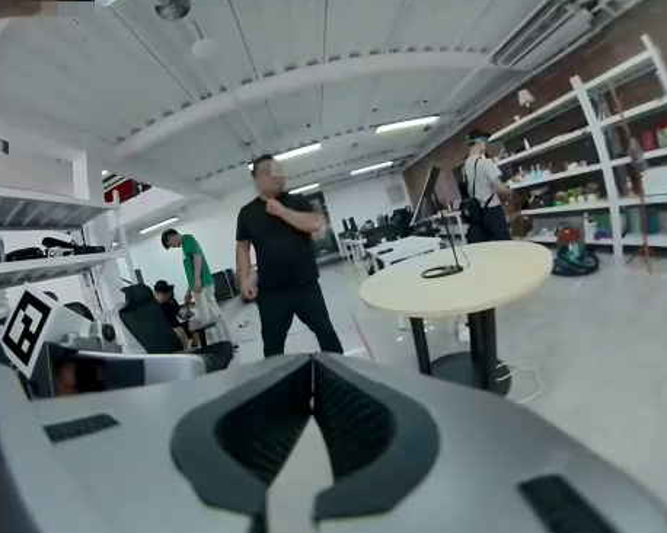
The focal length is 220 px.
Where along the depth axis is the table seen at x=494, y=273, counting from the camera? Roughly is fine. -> 81 centimetres.
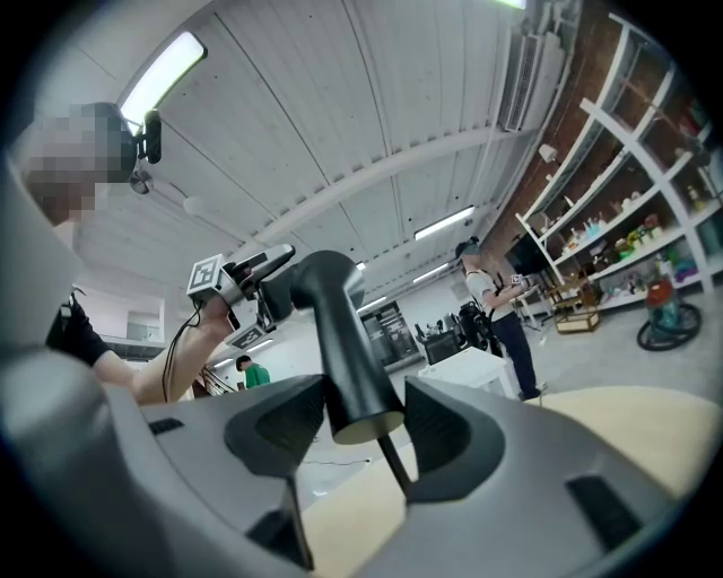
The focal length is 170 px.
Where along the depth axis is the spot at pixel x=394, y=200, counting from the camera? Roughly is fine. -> 229 centimetres.
